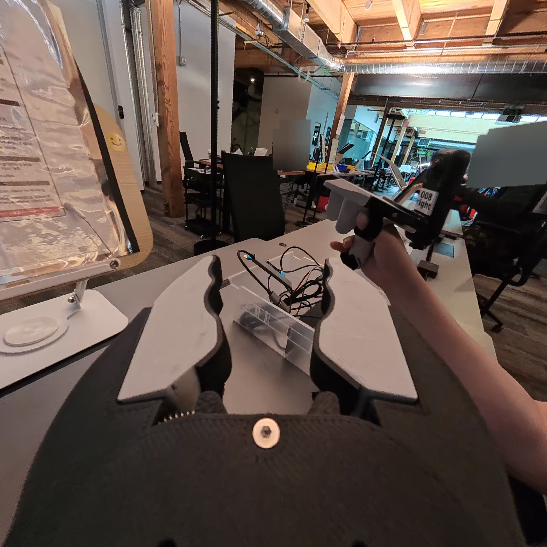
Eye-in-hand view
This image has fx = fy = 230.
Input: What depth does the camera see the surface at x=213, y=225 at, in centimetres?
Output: Roughly 211 centimetres from the viewpoint.
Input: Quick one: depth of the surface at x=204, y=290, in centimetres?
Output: The surface at x=204, y=290 sits about 10 centimetres away.
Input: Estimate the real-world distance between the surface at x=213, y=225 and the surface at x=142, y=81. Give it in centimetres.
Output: My estimate is 335 centimetres.
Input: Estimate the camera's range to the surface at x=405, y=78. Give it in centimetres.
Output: 491 centimetres.
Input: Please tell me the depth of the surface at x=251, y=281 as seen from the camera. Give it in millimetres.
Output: Roughly 481 millimetres.
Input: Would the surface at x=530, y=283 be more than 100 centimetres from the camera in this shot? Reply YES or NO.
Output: YES
